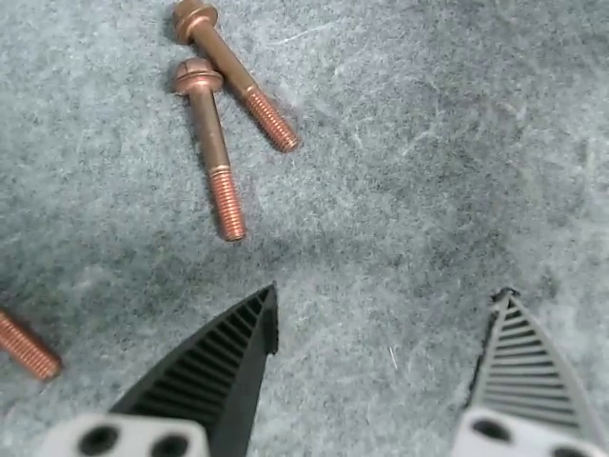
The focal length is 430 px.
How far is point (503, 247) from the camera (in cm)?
18.6
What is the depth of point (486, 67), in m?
0.201
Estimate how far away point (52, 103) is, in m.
0.183
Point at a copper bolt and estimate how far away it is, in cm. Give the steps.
Pixel: (197, 81)
Opposite edges: (191, 59), (244, 224)
Apparent size = √((244 - 191)² + (224 - 59)²) = 173 px
Real size ≈ 7.2 cm
Distance from the camera = focal length · real size / apparent size = 430 · 7.2 / 173 = 17.9 cm
